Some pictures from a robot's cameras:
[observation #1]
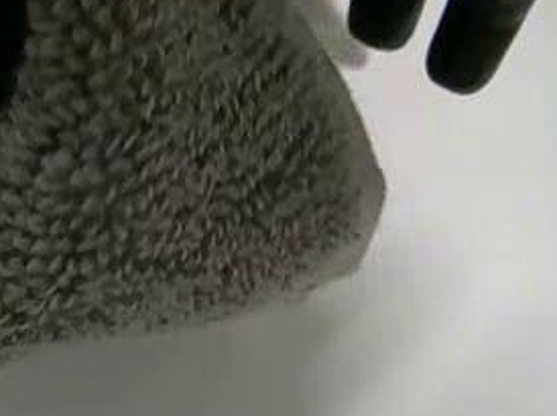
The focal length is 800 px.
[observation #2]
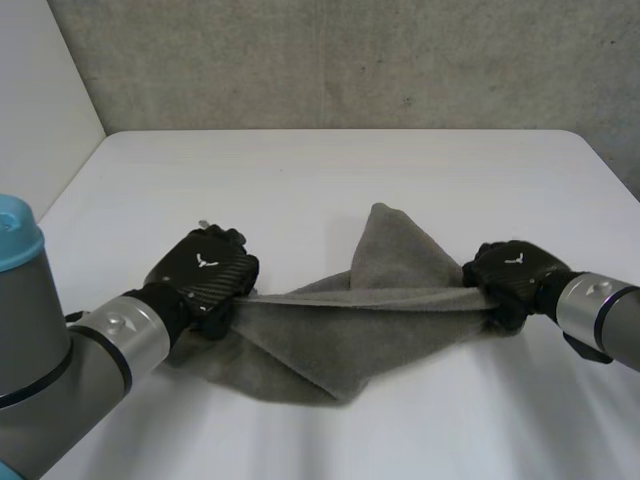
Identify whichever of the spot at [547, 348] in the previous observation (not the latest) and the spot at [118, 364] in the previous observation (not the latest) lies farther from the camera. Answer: spot at [547, 348] in the previous observation (not the latest)
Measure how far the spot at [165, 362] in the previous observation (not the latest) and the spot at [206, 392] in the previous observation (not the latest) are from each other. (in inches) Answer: 0.8
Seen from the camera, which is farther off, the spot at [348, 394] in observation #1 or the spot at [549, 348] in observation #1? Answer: spot at [549, 348] in observation #1
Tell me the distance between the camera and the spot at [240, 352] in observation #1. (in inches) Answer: 12.9
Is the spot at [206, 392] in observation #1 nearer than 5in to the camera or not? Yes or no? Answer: no
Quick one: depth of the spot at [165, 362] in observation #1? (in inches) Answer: 12.3
